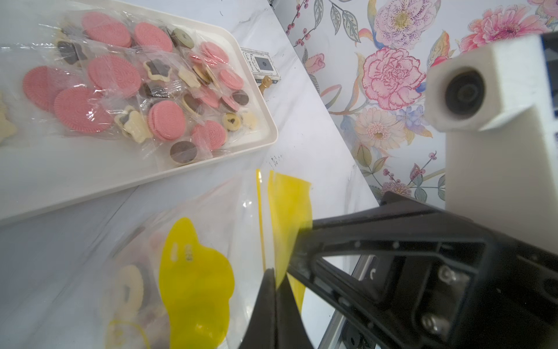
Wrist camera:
1. Quick check: fingertips to the white tray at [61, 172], along the approach axis, how far?
3.7 in
2. how far to strafe and how far to raise or lower to aim at the white tray
left 7.7 in and up 0.3 in
